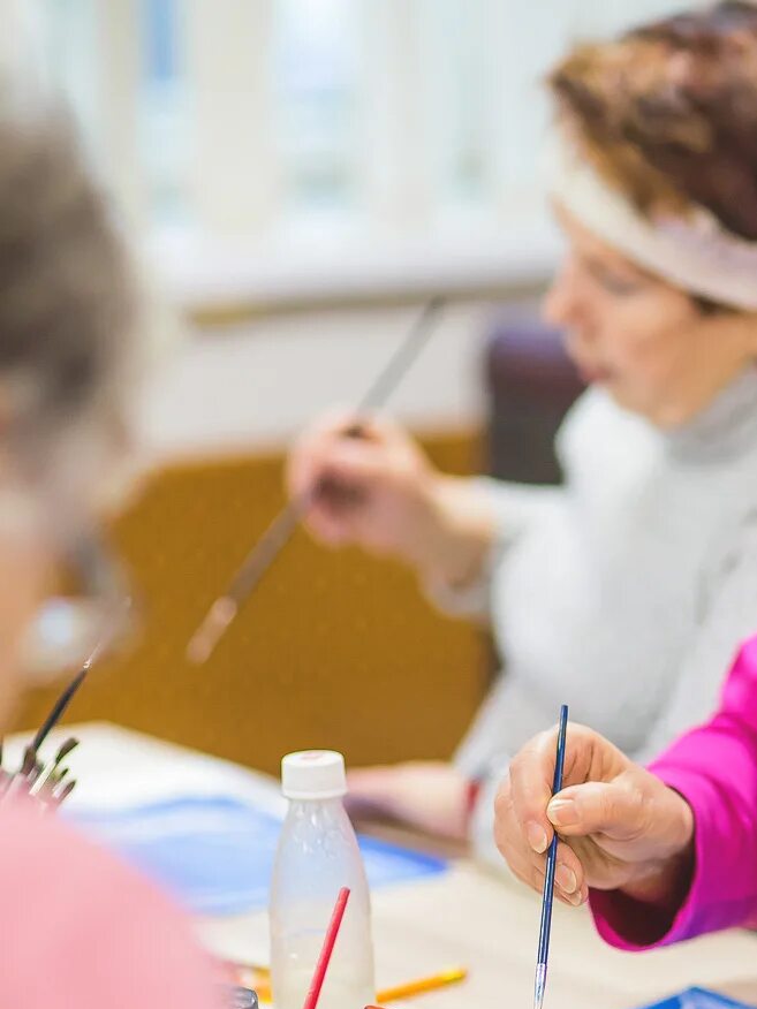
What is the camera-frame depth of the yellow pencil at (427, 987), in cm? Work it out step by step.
Edge pixels: (376, 1000), (468, 971)
Physical size parallel to the image plane ≈ 5.1 cm
Size in the image = sqrt((468 - 376)^2 + (1000 - 971)^2) = 96 px
Focal length ≈ 4100 px
Depth = focal length * physical size / size in the image = 4100 * 5.1 / 96 = 217.8 cm
